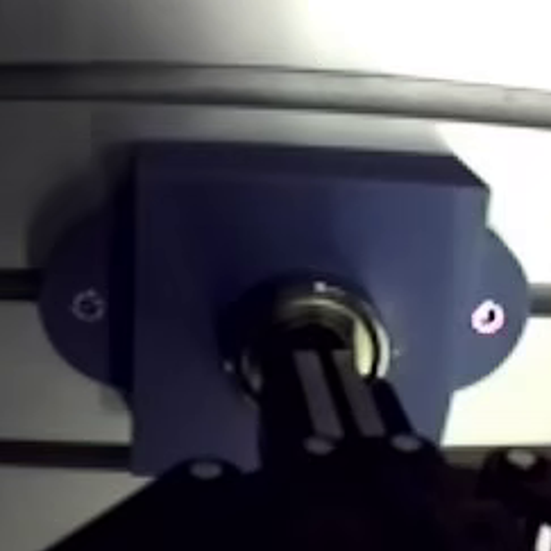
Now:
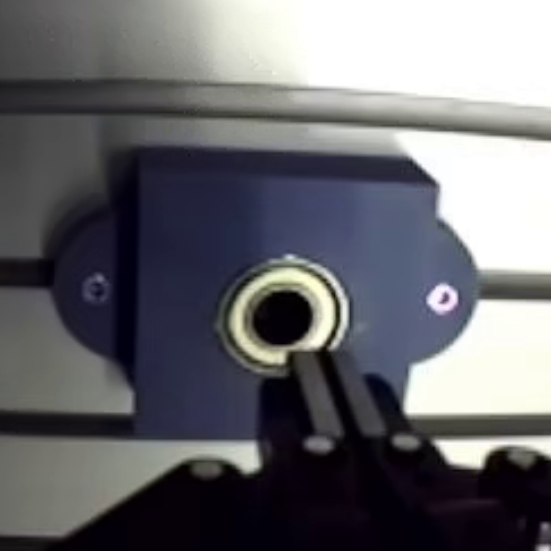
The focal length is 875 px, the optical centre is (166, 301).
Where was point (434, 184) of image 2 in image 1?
[482, 186]
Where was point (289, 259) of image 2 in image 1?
[311, 271]
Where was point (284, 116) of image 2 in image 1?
[309, 106]
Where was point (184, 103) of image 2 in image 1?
[192, 89]
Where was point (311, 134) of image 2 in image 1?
[341, 127]
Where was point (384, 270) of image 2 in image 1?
[422, 285]
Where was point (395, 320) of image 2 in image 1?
[435, 343]
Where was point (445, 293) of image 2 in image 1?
[491, 311]
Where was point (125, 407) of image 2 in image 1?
[122, 435]
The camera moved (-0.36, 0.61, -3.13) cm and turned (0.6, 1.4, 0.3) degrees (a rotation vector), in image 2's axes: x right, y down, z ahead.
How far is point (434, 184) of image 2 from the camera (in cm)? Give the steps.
In image 1: (482, 186)
Lens distortion: too large to triangulate
Depth by eye ≈ 20.9 cm
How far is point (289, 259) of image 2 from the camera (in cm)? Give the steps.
In image 1: (311, 271)
Lens distortion: small
Corrected for the turn = (311, 271) rotated by (-0.6, -1.4, -0.3) degrees = (289, 280)
Parallax in y = 280 - 259 = 21 px
Pixels from centre = 280 - 301 = -21 px
Depth = (focal length * move down - pixels from centre * move ahead) / parallax = (875 * 0.61 - (-21) * (-3.13)) / 21 = (533.75 - 65.73) / 21 = 468.02 / 21 = 22.3 cm
